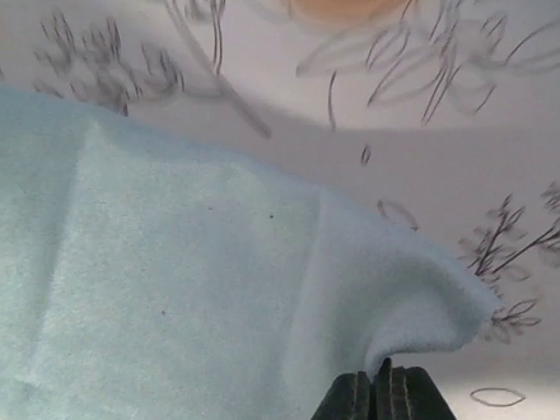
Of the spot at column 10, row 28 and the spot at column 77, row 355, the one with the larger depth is the spot at column 10, row 28.
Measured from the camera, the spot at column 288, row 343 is 10.6 centimeters away.
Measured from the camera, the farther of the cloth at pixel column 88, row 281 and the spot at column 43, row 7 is the spot at column 43, row 7.
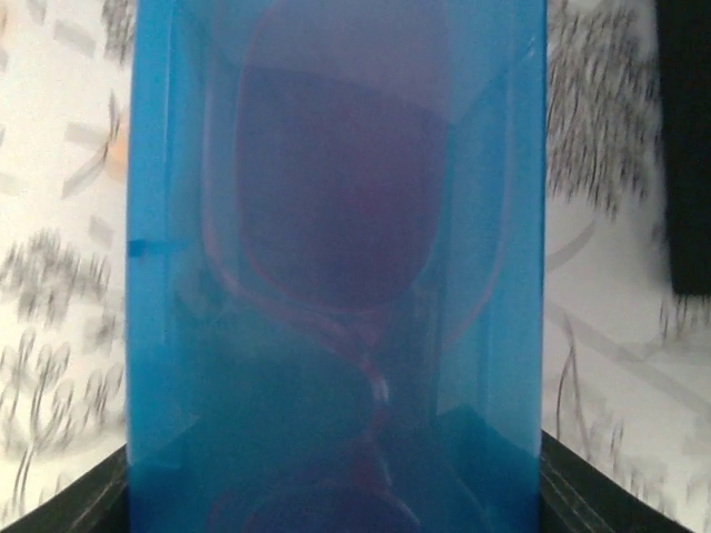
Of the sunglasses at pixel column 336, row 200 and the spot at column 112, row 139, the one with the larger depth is the spot at column 112, row 139.
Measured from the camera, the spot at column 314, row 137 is 6.7 centimeters away.
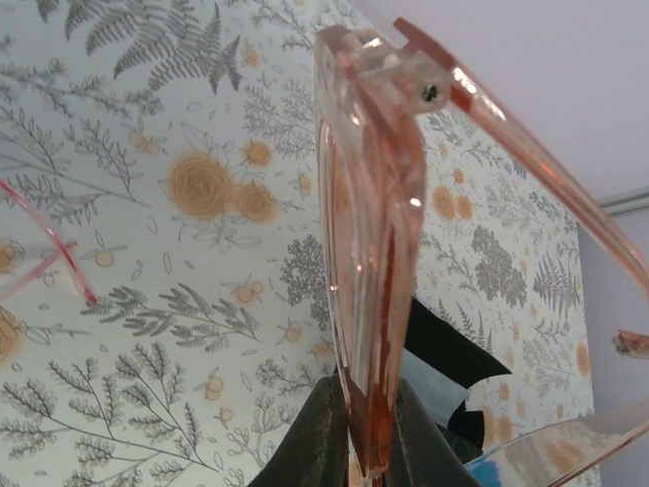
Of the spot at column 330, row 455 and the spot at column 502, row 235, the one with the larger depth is the spot at column 502, row 235.
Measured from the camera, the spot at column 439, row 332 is 35.1 centimeters away.
